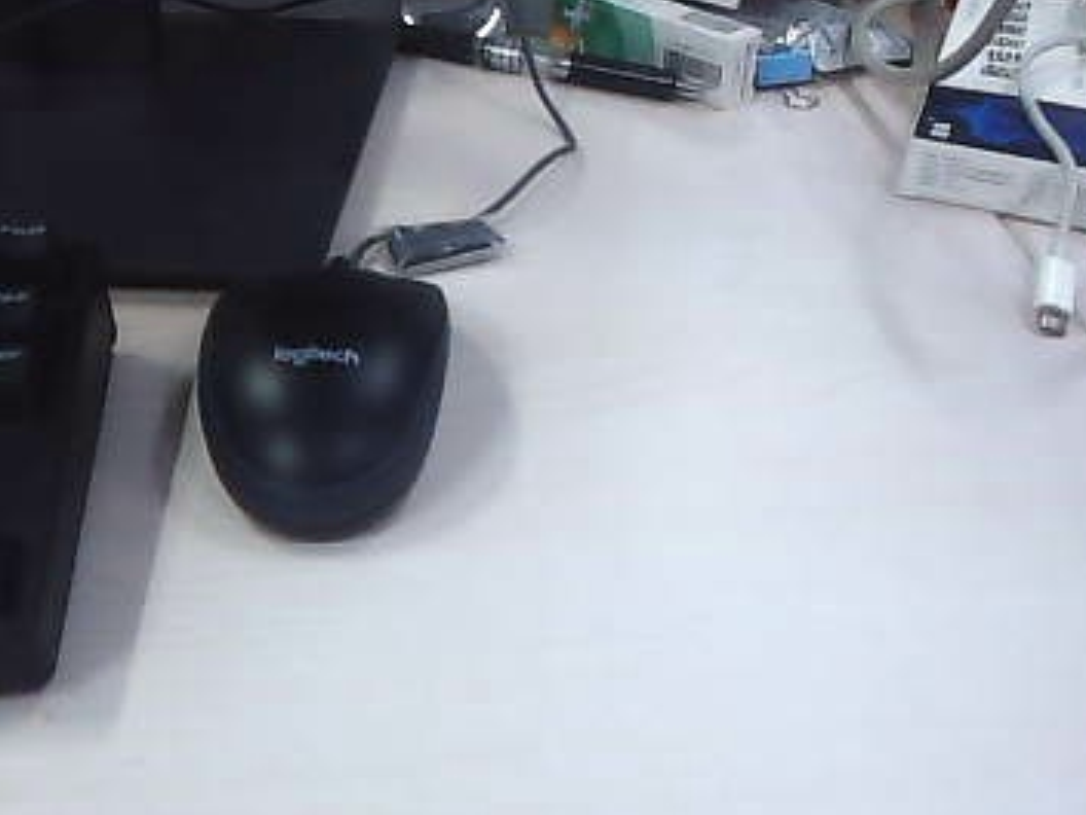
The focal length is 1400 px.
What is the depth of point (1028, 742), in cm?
28.7
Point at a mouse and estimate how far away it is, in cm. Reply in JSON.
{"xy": [322, 365], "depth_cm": 33.0}
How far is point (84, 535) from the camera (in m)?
0.326
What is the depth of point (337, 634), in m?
0.303
